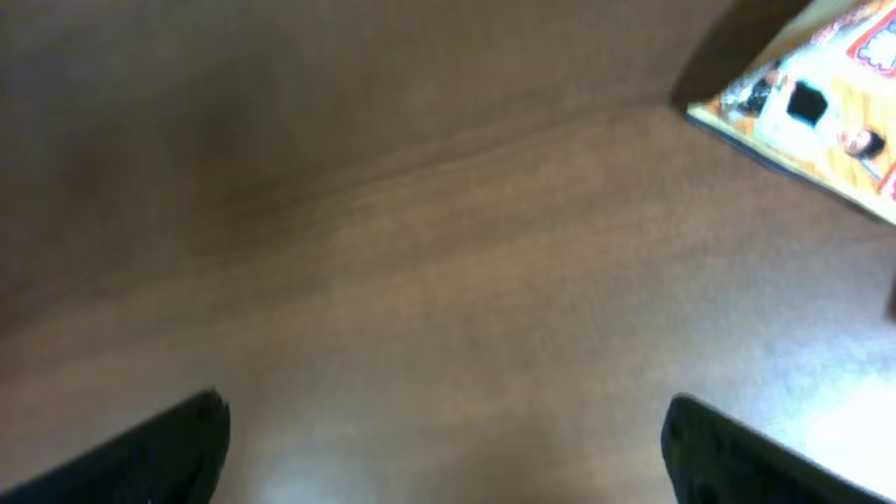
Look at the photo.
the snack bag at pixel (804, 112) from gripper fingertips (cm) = 29.2
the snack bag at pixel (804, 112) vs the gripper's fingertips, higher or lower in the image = higher
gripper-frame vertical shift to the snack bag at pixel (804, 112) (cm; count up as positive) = 3.5
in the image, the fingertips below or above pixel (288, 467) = above
